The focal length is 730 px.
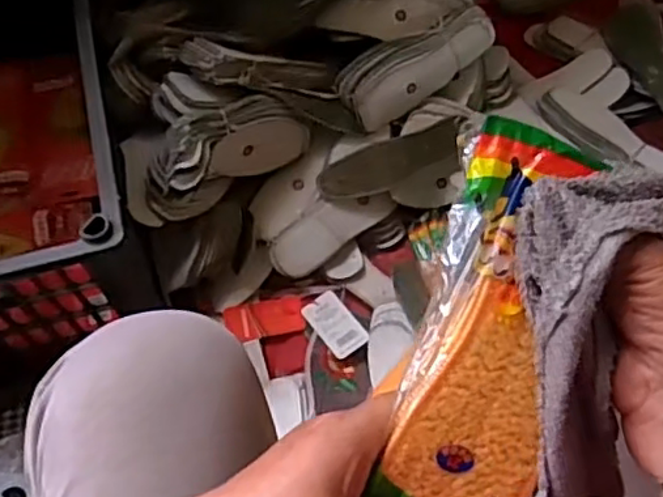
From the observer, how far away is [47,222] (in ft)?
3.055

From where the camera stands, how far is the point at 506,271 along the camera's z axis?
12.18 inches

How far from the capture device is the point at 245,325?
909 millimetres

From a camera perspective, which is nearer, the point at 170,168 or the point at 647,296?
the point at 647,296

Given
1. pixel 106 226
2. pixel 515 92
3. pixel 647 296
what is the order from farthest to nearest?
pixel 515 92
pixel 106 226
pixel 647 296

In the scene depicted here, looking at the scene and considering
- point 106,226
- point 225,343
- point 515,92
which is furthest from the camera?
point 515,92

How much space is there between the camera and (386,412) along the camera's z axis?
12.05 inches

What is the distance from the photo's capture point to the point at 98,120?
0.751m

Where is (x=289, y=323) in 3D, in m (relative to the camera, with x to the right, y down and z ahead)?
(-0.047, 0.092, 0.923)

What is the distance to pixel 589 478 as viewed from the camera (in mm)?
333

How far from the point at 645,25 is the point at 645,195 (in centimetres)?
84.5

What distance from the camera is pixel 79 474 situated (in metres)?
0.406

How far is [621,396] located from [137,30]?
0.765m

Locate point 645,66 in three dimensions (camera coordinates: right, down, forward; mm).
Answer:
(476, -277, 1036)

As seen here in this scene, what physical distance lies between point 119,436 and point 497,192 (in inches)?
9.45

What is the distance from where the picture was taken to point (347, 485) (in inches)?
11.51

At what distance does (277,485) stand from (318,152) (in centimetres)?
72.6

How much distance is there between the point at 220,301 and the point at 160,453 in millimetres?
507

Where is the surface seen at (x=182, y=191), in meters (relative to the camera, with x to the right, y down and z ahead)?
(-0.154, -0.062, 0.814)

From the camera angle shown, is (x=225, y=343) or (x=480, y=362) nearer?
(x=480, y=362)

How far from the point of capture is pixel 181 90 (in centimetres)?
87.4

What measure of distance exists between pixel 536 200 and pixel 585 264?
0.117ft

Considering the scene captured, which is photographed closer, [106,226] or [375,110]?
[106,226]
